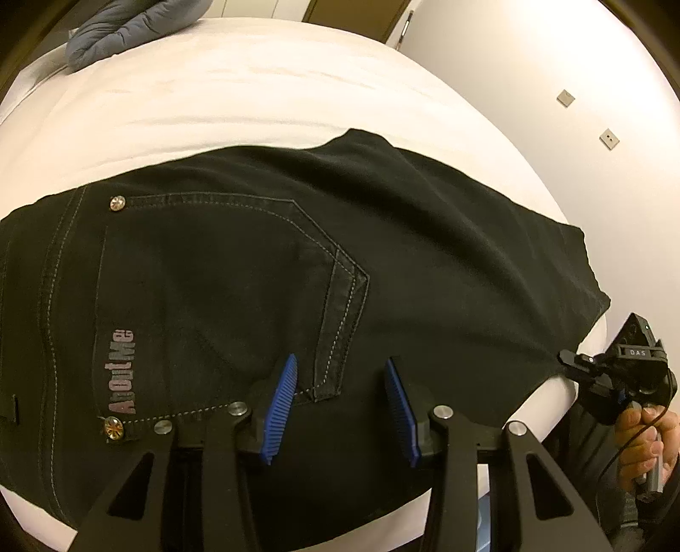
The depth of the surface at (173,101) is 178 millimeters.
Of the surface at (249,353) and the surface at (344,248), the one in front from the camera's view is the surface at (249,353).
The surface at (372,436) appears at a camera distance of 114 millimeters.
